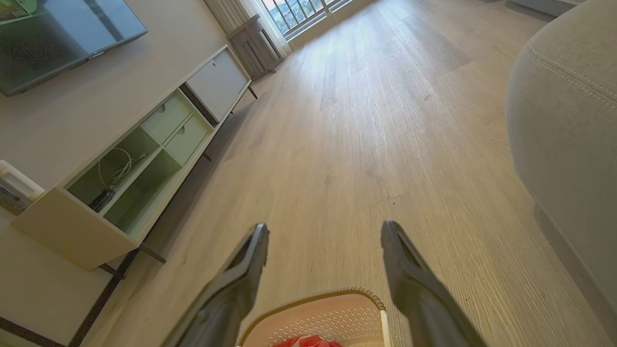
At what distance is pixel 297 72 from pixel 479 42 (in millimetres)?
1815

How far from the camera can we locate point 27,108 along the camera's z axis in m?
1.420

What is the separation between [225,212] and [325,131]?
2.047 ft

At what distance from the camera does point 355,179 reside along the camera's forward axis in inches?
38.84

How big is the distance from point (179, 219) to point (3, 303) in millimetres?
762

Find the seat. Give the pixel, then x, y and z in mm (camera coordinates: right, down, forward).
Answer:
(603, 116), at (271, -53, 243)

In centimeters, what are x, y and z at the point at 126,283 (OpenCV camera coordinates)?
(-91.0, 55.3, 143.2)

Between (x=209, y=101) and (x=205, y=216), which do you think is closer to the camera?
(x=205, y=216)

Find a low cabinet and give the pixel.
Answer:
[127,174]

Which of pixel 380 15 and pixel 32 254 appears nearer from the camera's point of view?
pixel 32 254

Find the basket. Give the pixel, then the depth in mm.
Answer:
(328,320), 526 mm

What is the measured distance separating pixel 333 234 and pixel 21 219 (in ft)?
4.294

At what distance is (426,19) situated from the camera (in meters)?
1.841

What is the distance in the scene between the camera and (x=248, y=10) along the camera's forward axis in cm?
346.9

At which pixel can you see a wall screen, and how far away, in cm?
[30, 29], 148.4 cm

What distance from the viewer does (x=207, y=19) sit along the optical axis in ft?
11.079

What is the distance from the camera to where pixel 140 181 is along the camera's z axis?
5.610ft

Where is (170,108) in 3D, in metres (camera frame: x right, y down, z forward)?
(-0.814, -0.381, 1.731)

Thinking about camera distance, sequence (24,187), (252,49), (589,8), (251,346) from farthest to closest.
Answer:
(252,49)
(24,187)
(251,346)
(589,8)

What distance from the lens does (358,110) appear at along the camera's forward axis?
4.551 ft

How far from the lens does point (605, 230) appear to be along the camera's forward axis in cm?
26.8
